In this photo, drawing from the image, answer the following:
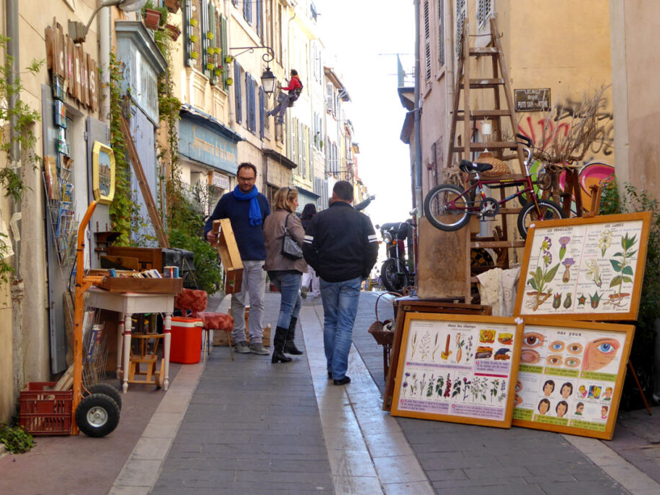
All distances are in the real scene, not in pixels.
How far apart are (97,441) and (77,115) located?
4.24 m

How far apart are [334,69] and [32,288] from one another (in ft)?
146

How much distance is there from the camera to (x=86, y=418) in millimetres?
5702

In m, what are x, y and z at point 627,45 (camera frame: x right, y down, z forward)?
(2.50, -1.70, 7.46)

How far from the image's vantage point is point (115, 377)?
8133 mm

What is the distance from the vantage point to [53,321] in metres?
7.24

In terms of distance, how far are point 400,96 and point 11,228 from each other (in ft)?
70.3

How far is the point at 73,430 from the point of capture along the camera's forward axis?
5.78 meters

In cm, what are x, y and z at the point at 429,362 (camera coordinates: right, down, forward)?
(74, 85, 657)

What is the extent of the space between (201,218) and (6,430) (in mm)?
10920

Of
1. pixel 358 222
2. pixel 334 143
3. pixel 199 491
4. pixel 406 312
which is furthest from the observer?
pixel 334 143

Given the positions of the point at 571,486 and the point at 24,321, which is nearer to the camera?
the point at 571,486

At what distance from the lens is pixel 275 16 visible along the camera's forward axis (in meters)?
30.3

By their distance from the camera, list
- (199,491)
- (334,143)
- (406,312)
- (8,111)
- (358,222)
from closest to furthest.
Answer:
1. (199,491)
2. (8,111)
3. (406,312)
4. (358,222)
5. (334,143)

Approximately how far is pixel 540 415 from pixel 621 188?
247 centimetres

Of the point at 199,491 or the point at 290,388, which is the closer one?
the point at 199,491

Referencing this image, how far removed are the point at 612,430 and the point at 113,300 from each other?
403cm

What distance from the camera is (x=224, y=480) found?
16.2 ft

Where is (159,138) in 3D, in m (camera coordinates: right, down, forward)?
(-2.99, -1.91, 15.61)

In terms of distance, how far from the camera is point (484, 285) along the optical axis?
7.20m

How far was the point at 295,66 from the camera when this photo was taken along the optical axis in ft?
112

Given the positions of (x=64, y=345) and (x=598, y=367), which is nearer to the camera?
(x=598, y=367)

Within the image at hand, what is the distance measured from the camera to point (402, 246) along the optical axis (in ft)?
56.7
